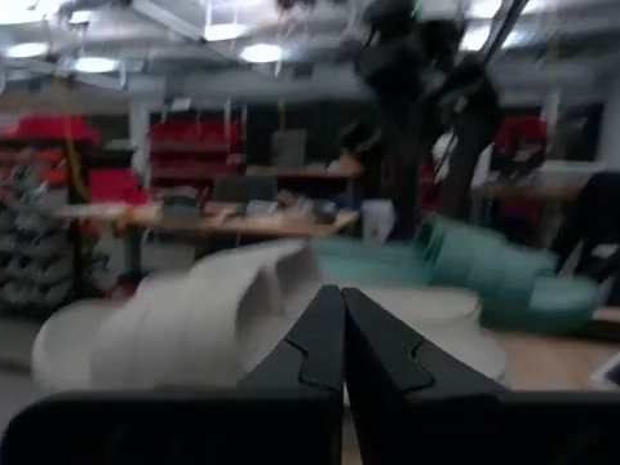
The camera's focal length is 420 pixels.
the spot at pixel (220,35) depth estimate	436.8 centimeters
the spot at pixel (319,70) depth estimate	463.1 centimeters
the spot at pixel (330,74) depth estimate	462.8 centimeters
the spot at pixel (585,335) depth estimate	70.1 centimeters
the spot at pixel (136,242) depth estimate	350.2 centimeters
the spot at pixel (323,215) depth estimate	302.4 centimeters
